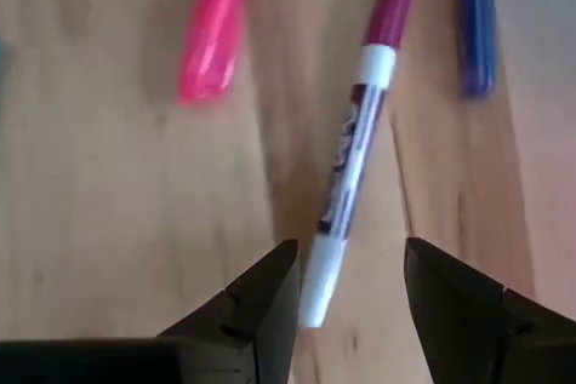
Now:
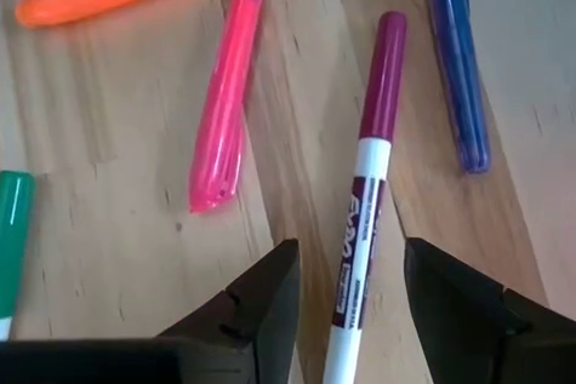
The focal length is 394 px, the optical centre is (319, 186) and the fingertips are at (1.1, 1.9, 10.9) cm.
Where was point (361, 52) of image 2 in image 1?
out of view
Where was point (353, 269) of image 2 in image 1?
[344, 178]
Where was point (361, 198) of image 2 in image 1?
[360, 106]
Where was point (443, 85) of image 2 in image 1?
out of view
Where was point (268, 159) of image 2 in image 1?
[264, 51]
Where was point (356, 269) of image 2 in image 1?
[346, 179]
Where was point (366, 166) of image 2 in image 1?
[369, 74]
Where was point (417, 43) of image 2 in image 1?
out of view
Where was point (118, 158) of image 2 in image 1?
[98, 34]
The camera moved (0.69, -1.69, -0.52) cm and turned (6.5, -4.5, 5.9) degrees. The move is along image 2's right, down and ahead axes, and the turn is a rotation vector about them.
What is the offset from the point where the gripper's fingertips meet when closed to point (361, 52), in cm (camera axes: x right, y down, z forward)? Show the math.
In image 1: out of view, so can't triangulate
Estimated depth: about 14.6 cm
Right of the camera = (x - centre x) * depth / focal length = (361 - 319) * 14.6 / 394 = 1.6 cm
Down from the camera = (y - centre y) * depth / focal length = (52 - 186) * 14.6 / 394 = -5.0 cm
Offset = (right, down, depth) - fingertips = (1.6, -5.0, 14.6) - (1.1, 1.9, 10.9) = (0.5, -6.9, 3.7) cm
Is that point where the fingertips would close? no
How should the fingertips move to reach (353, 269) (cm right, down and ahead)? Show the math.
In image 1: (344, 178)
Lens distortion: small
With the camera's turn undone = (344, 178) rotated by (-6.5, 4.5, -5.9) degrees = (377, 219)
Parallax in y = 219 - 269 = -50 px
Pixels from centre = 219 - 186 = 33 px
Depth = (focal length * move down - pixels from centre * move ahead) / parallax = (394 * (-1.69) - 33 * (-0.52)) / (-50) = (-665.86 - (-17.16)) / (-50) = -648.7 / (-50) = 13.0 cm
Right of the camera = (x - centre x) * depth / focal length = (353 - 319) * 13.0 / 394 = 1.1 cm
Down from the camera = (y - centre y) * depth / focal length = (269 - 186) * 13.0 / 394 = 2.7 cm
Offset = (right, down, depth) - fingertips = (1.1, 2.7, 13.0) - (1.1, 1.9, 10.9) = (0.0, 0.8, 2.1) cm
Is that point where the fingertips would close? no
